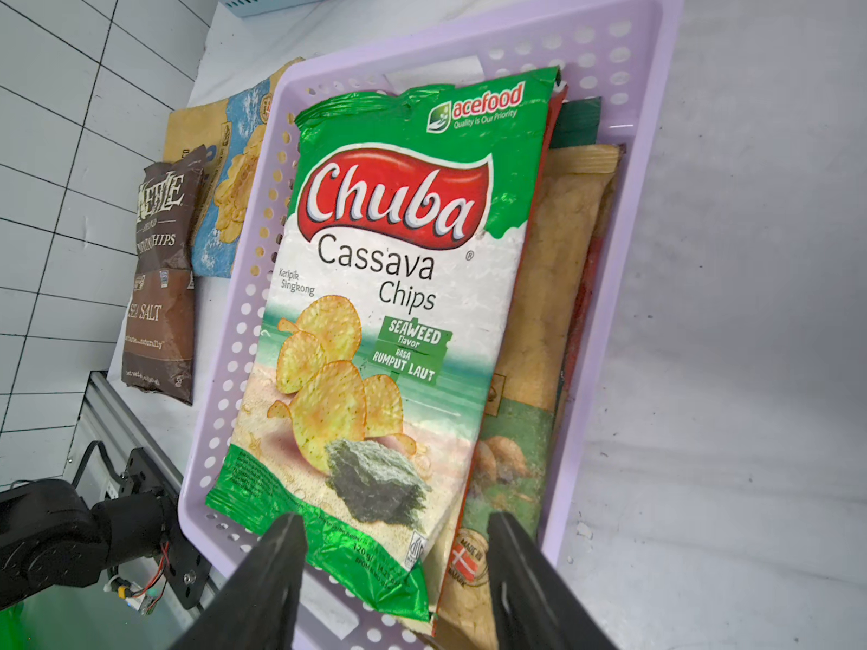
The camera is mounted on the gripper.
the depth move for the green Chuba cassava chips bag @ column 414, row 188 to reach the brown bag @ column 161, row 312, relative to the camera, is farther
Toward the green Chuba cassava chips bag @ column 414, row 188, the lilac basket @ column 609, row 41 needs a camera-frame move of 10 cm left, 5 cm down and 4 cm forward.
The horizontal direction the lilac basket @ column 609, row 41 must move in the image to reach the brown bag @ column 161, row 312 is left.
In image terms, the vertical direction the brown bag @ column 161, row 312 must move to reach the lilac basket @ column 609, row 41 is up.
